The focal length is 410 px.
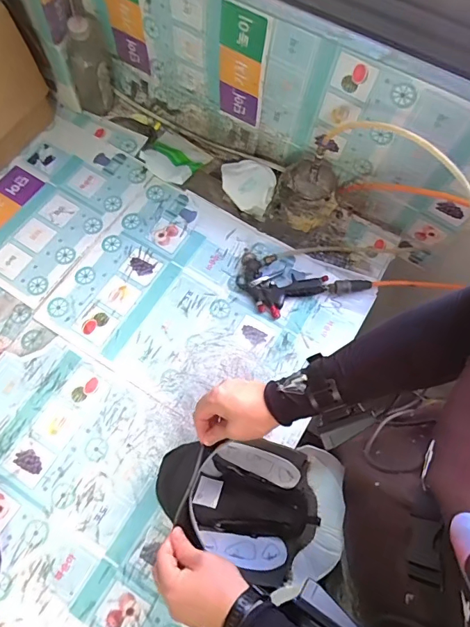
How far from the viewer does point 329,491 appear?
24.71 inches

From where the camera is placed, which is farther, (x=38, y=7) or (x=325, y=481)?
(x=38, y=7)

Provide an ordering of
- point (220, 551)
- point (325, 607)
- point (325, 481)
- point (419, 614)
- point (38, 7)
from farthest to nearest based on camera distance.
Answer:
point (38, 7) → point (325, 481) → point (220, 551) → point (325, 607) → point (419, 614)

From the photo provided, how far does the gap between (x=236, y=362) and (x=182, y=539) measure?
0.318 m

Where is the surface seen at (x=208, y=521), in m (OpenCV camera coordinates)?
(-0.040, 0.314, 0.617)

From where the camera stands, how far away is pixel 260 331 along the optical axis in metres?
0.776

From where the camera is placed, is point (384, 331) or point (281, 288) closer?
point (384, 331)

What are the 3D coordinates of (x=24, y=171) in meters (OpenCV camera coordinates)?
(-0.458, -0.310, 0.892)

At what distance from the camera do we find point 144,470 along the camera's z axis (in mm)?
682

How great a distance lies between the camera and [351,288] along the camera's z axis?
0.797 meters

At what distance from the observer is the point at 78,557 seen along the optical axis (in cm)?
63.7

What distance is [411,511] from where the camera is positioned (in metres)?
0.386

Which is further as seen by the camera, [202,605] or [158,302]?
[158,302]

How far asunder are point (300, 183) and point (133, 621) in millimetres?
763

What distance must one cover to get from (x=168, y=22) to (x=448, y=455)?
0.821 m

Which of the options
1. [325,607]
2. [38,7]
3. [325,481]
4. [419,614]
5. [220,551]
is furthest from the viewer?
[38,7]

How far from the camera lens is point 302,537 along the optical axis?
0.607 metres

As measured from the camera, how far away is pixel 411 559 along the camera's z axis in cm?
36.6

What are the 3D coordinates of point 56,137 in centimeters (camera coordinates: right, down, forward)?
(-40.6, -40.1, 93.2)

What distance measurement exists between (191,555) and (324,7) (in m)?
0.771

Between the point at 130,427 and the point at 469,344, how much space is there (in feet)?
1.751

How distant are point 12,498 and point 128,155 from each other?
2.327 ft

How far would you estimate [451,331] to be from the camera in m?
0.421
